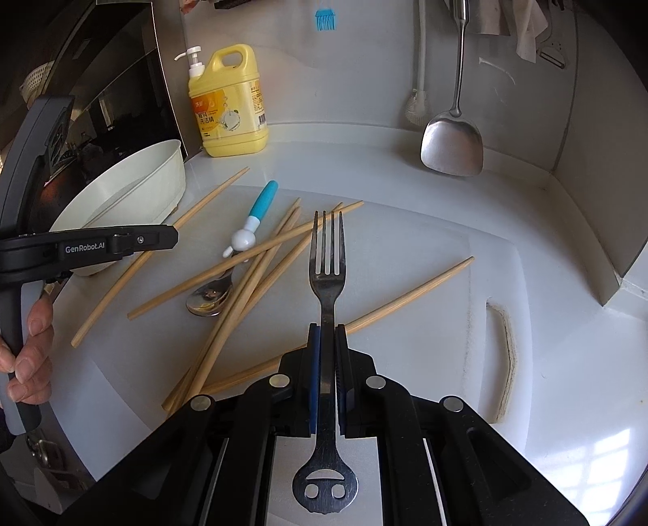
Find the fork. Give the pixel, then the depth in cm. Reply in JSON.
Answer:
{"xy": [328, 286], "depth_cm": 14.8}

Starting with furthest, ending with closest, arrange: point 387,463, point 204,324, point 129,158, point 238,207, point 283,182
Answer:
point 129,158, point 283,182, point 238,207, point 204,324, point 387,463

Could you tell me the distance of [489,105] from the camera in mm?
268

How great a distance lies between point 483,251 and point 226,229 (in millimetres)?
257

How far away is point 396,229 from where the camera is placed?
222mm

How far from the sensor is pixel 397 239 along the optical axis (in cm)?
21.4

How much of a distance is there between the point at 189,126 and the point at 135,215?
1.101 feet

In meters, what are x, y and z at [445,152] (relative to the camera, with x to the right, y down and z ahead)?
(0.170, -0.176, 0.294)

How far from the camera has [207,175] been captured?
0.372 m

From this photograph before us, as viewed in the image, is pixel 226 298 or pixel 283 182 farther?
pixel 283 182

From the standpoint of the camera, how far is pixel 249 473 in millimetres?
40

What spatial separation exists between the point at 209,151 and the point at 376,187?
349 mm

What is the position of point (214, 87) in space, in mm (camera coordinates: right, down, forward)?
(-190, -324, 305)

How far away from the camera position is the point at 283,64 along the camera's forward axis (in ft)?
1.066

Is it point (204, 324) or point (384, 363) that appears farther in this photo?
point (204, 324)

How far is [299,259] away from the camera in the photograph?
20.4 centimetres

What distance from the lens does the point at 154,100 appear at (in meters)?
0.341

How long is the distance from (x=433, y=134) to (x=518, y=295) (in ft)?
0.812
